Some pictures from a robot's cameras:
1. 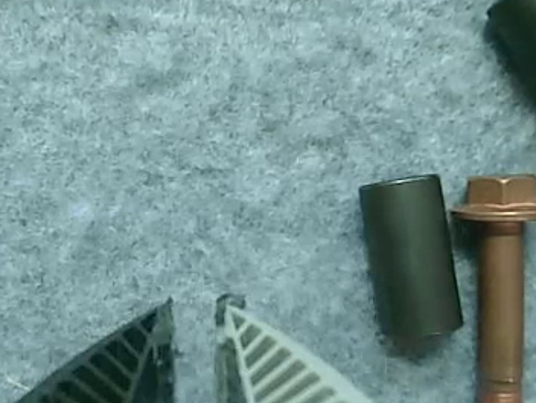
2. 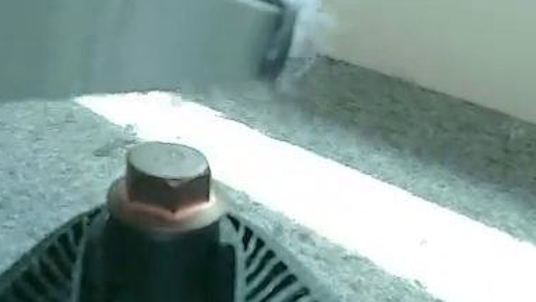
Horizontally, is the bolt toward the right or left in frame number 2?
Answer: left
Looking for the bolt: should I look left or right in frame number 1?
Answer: right
